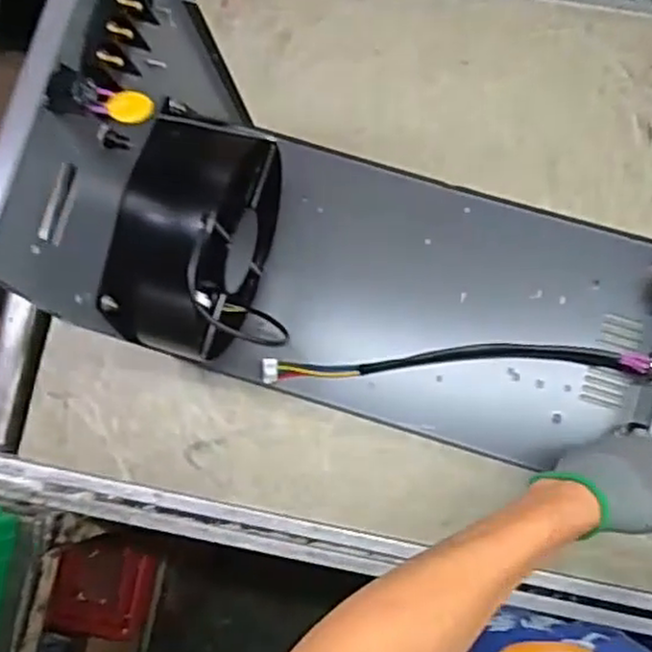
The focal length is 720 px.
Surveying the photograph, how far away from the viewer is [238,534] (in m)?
0.743

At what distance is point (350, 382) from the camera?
0.750 metres

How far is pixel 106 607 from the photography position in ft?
3.512

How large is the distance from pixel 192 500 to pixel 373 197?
14.74 inches

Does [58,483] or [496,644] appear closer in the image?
[496,644]

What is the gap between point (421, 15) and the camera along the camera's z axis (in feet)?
2.604

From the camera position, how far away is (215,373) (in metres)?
0.751

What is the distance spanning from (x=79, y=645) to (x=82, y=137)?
0.896 metres

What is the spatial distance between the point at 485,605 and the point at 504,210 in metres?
0.431

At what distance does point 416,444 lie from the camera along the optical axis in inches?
29.30

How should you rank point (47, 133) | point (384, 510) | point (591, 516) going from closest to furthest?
point (47, 133), point (591, 516), point (384, 510)

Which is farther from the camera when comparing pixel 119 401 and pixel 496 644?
pixel 119 401

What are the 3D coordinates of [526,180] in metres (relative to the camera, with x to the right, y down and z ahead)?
(0.216, -0.154, 0.769)

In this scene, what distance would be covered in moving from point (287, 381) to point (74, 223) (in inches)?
12.18

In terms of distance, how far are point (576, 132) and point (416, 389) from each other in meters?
0.325

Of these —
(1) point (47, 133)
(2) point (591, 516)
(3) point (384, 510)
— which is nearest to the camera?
(1) point (47, 133)

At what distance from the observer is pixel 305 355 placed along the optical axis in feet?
2.554

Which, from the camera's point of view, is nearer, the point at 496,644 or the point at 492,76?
the point at 496,644

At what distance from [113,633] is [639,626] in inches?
29.32

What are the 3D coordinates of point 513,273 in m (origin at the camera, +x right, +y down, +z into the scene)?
(0.199, -0.054, 0.756)

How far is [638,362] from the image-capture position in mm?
696

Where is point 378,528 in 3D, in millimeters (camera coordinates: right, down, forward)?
(56, 213, 737)

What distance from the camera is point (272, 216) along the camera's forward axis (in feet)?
2.367
